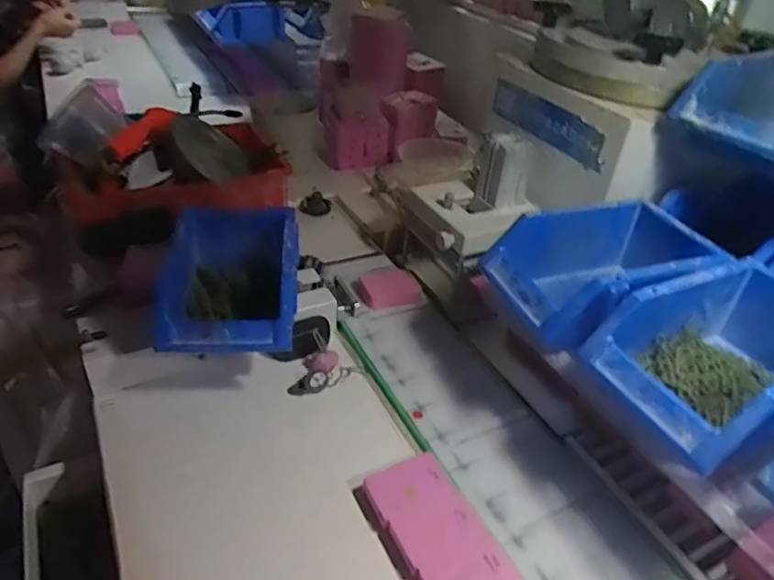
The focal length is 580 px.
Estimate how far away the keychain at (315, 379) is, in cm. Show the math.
Edge pixels: (288, 387), (349, 376)
True size ≈ 6.3 cm
Size in pixels = √((349 - 288)² + (387 - 376)²) = 62 px
Depth = focal length × true size / size in pixels = 580 × 6.3 / 62 = 58.9 cm
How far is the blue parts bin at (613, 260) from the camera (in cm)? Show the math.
Edge pixels: (506, 320), (680, 223)
True size ≈ 18.2 cm
Size in pixels = √((680 - 506)² + (320 - 223)²) = 199 px
Depth = focal length × true size / size in pixels = 580 × 18.2 / 199 = 53.0 cm
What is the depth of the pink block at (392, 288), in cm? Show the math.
Edge pixels: (357, 293), (419, 284)
True size ≈ 7.5 cm
Size in pixels = √((419 - 357)² + (293 - 284)²) = 63 px
Depth = focal length × true size / size in pixels = 580 × 7.5 / 63 = 69.0 cm
